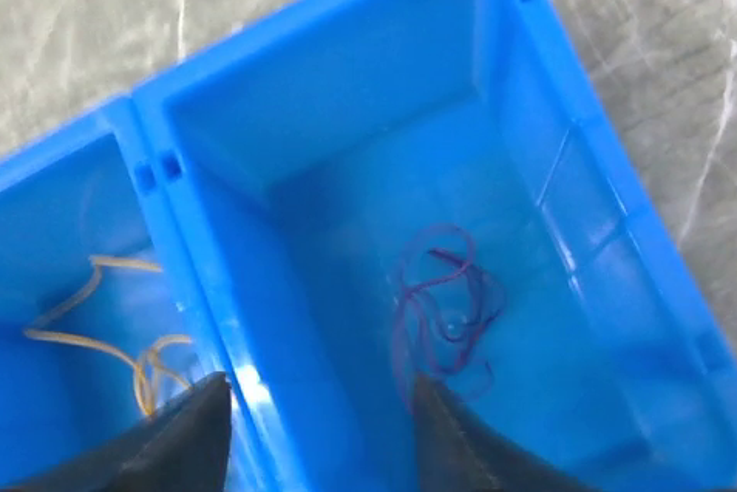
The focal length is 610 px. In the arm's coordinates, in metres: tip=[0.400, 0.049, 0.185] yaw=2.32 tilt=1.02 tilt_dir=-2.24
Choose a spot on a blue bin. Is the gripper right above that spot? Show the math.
Blue bin: at (414, 98)
Where the gripper would land: (411, 388)
Error right in the image ≈ 0.007 m
Error up in the image ≈ 0.142 m
Image right, in the arm's axes = (cos(yaw), sin(yaw)) = (cos(2.32), sin(2.32)) = (-0.681, 0.732)
Image up, in the arm's axes = (-sin(yaw), cos(yaw)) = (-0.732, -0.681)
Move = error right × image right + error up × image up = 0.007 × (-0.681, 0.732) + 0.142 × (-0.732, -0.681) = (-0.109, -0.092) m
Goal = tip + move = (0.400, 0.049) + (-0.109, -0.092) = (0.291, -0.043) m
Length of the move = √((-0.109)² + (-0.092)²) = 0.143 m
Lined up (within 0.02 m)? 0.143 ≥ 0.02, so no
